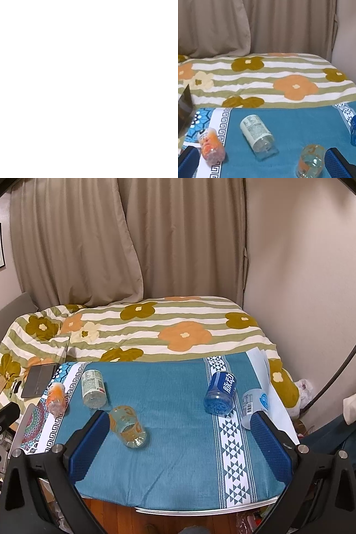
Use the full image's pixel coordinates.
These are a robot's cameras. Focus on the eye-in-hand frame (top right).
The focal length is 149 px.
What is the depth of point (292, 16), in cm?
129.5
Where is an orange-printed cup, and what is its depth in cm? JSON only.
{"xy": [212, 146], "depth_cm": 33.1}
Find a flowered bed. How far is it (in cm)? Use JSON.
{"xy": [288, 73], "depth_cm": 107.6}
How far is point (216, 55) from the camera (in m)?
1.417
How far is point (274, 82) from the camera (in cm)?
98.7
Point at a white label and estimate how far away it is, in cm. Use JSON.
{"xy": [257, 135], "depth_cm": 35.6}
